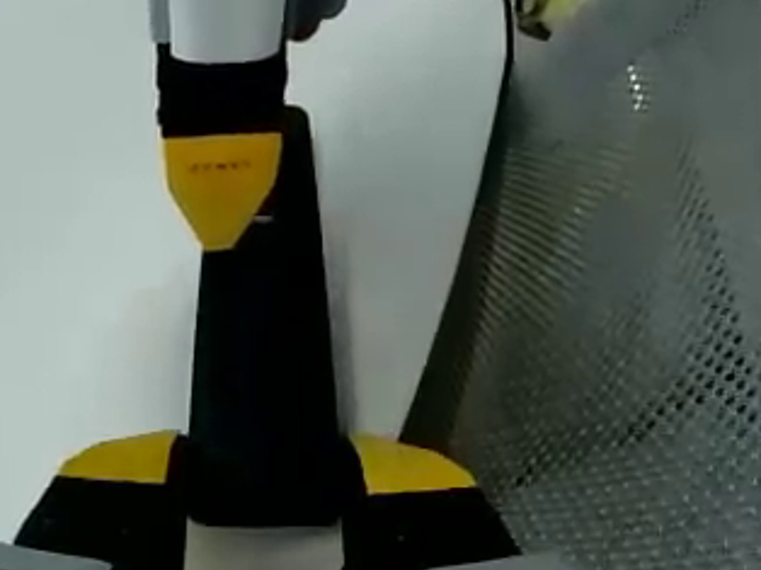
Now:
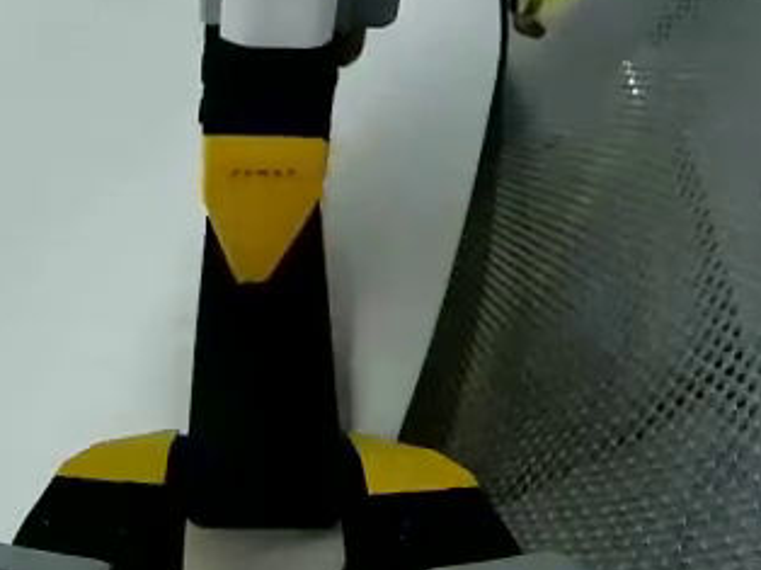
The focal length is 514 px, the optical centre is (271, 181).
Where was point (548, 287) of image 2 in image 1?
[550, 289]
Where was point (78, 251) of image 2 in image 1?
[81, 245]
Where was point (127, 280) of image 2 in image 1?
[129, 275]
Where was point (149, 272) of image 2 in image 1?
[151, 268]
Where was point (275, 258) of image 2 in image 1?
moved
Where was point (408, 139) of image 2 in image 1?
[412, 139]
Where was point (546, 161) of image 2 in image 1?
[550, 163]
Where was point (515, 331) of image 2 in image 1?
[516, 332]
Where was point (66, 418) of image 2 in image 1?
[67, 414]
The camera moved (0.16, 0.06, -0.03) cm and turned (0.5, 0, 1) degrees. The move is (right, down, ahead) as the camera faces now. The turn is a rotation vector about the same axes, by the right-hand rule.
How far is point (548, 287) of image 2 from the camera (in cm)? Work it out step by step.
Match in image 1: (550, 289)
Lens distortion: too large to triangulate
Depth ≈ 15.0 cm
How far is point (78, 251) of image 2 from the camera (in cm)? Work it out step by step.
Match in image 1: (81, 245)
Lens distortion: too large to triangulate
Depth ≈ 17.0 cm
